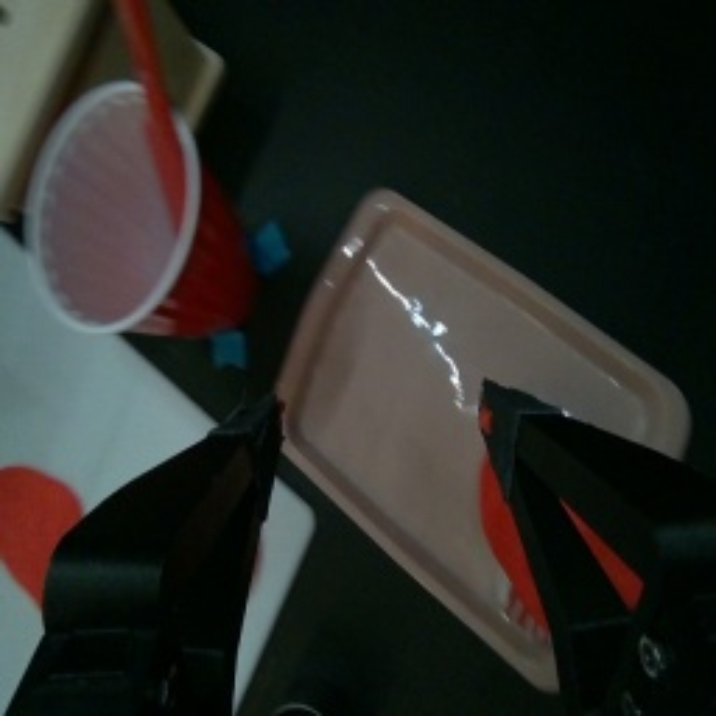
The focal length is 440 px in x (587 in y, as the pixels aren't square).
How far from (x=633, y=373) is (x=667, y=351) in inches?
0.88

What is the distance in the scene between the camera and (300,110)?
0.32m

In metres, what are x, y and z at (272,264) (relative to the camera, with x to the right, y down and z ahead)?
(-0.061, -0.048, 0.306)

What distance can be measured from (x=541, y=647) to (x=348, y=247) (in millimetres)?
210

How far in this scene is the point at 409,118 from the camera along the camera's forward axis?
297 mm

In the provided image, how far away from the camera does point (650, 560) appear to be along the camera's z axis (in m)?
0.07

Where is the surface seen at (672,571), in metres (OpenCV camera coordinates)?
(0.051, 0.026, 0.070)

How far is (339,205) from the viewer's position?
0.30m

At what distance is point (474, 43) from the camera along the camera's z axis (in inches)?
11.54

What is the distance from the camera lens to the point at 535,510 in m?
0.12

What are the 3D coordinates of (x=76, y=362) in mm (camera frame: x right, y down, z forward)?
(-220, 4, 338)

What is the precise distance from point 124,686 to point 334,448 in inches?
8.53

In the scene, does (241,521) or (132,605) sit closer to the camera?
(132,605)

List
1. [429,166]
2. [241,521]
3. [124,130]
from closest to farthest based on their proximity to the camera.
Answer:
[241,521] < [124,130] < [429,166]

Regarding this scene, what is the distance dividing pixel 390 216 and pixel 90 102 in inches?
6.74

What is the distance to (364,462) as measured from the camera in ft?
0.90

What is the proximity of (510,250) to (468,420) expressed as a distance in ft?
0.27

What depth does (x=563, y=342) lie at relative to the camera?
0.840 feet

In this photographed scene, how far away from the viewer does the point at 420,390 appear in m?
0.27

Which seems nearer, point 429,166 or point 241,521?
point 241,521

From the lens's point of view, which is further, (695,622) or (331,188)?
(331,188)

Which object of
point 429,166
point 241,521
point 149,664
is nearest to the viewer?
point 149,664

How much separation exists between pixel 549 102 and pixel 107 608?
302mm
